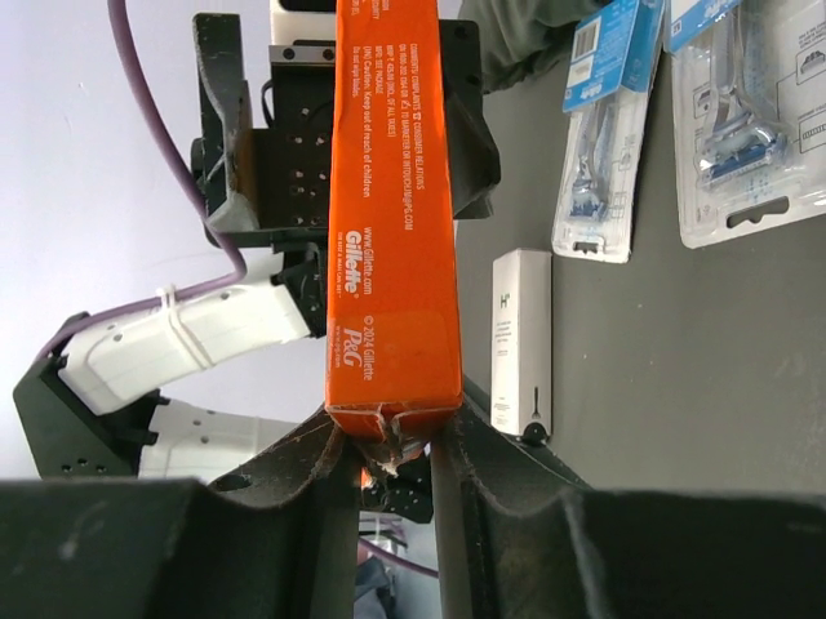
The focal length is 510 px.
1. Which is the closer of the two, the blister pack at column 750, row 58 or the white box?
blister pack
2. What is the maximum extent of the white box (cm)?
16.3
